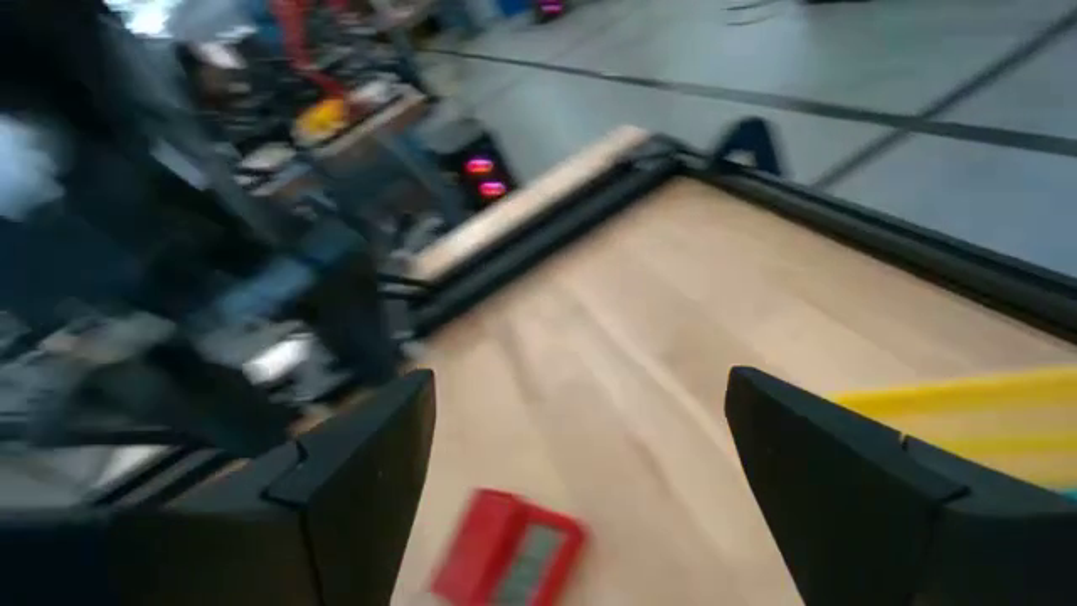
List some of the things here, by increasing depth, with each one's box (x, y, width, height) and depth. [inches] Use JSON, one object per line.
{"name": "yellow strip", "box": [831, 367, 246, 50], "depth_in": 7.5}
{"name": "yellow object", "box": [831, 367, 246, 123], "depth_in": 7.9}
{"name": "yellow strip", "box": [931, 433, 146, 25], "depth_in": 8.3}
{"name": "red block", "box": [431, 490, 155, 116], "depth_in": 11.4}

